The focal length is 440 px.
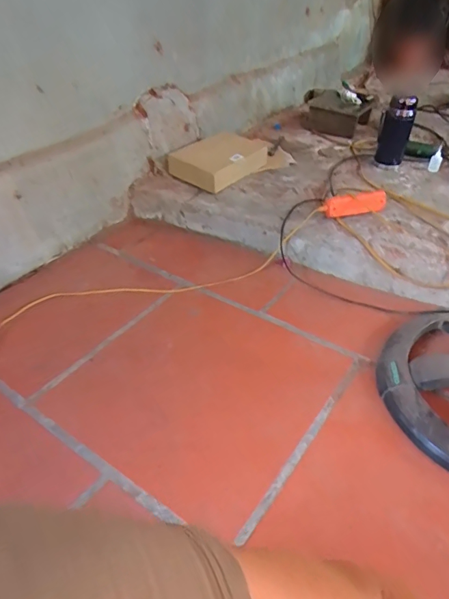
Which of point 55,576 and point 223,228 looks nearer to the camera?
point 55,576

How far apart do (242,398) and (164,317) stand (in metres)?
0.321

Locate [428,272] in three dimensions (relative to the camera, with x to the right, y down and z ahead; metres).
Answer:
(0.528, -0.070, 1.143)

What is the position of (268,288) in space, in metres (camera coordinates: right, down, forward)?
(0.120, -0.029, 1.207)

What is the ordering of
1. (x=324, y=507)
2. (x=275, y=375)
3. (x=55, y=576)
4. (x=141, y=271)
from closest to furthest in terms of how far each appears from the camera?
(x=55, y=576), (x=324, y=507), (x=275, y=375), (x=141, y=271)

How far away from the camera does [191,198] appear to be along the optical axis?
4.771ft

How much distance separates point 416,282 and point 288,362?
45.1 cm

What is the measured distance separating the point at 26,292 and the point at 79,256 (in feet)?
0.667

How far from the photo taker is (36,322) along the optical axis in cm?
109.3

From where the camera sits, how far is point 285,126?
6.484 ft

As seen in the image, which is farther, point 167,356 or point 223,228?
point 223,228

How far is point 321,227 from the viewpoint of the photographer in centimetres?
127.6

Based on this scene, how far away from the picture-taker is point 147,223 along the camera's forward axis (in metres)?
1.493

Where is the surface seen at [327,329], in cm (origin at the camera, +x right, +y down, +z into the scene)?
(25.8, 7.6, 110.3)

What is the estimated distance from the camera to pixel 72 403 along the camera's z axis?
0.952m

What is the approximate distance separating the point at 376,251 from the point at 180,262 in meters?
0.558

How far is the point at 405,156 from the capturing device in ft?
5.581

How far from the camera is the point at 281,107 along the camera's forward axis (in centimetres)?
207.1

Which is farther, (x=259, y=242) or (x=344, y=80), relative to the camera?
(x=344, y=80)

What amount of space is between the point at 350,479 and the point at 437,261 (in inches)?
25.42

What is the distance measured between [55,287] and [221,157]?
2.214 feet

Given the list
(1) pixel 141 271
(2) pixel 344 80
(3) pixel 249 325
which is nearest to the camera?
(3) pixel 249 325

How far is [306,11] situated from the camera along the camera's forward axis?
219.3cm
